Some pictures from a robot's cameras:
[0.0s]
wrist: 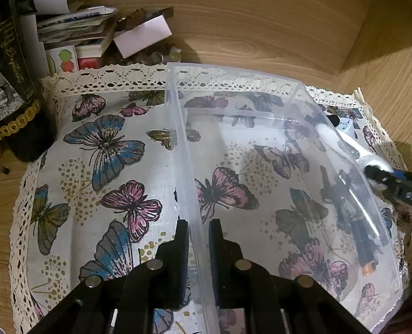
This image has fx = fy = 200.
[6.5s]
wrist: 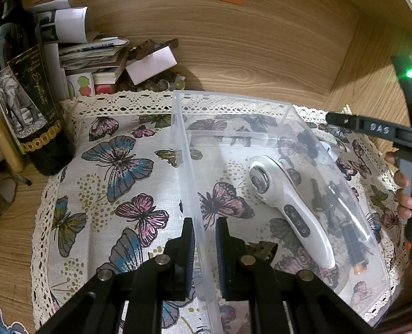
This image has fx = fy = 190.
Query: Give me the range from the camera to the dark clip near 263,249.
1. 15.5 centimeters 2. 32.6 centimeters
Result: 1. 15.5 centimeters
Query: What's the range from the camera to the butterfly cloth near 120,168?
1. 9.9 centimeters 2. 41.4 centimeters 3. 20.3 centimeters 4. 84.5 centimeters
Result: 3. 20.3 centimeters
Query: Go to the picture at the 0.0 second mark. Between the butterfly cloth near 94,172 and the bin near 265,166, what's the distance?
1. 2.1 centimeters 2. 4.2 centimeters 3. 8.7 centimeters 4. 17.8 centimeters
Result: 4. 17.8 centimeters
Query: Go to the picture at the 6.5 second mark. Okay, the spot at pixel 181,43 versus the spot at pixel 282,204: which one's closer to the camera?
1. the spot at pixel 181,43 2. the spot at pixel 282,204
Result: 2. the spot at pixel 282,204
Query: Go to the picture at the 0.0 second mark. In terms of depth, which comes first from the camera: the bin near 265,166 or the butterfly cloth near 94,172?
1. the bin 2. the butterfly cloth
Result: 2. the butterfly cloth
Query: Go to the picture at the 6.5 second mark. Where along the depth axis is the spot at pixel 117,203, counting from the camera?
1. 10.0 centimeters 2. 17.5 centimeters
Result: 2. 17.5 centimeters
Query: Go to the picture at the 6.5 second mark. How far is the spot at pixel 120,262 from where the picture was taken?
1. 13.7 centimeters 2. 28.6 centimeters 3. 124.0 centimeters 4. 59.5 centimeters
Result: 1. 13.7 centimeters
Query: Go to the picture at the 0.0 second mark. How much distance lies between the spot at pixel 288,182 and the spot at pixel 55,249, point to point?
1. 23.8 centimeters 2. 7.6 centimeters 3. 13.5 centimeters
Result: 1. 23.8 centimeters
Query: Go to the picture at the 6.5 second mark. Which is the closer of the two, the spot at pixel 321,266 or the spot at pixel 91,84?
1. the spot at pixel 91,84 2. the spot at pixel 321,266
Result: 2. the spot at pixel 321,266
